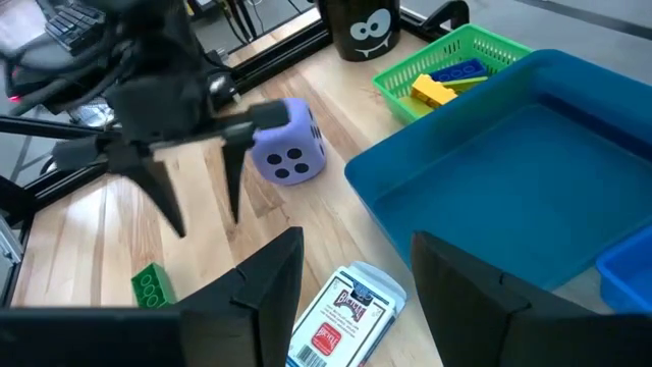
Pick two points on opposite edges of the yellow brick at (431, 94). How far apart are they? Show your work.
Actual size: about 2.8 cm
Endpoints: (426, 104), (439, 82)
Size in pixels = sqrt((439 - 426)^2 + (104 - 82)^2) = 26 px
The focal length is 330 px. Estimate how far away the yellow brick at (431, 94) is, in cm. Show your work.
Depth = focal length * actual size / size in pixels = 330 * 2.8 / 26 = 35.5 cm
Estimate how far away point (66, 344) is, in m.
0.036
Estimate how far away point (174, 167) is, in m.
0.535
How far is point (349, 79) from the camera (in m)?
0.534
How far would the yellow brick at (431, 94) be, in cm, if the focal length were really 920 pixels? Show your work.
Depth = focal length * actual size / size in pixels = 920 * 2.8 / 26 = 99.1 cm
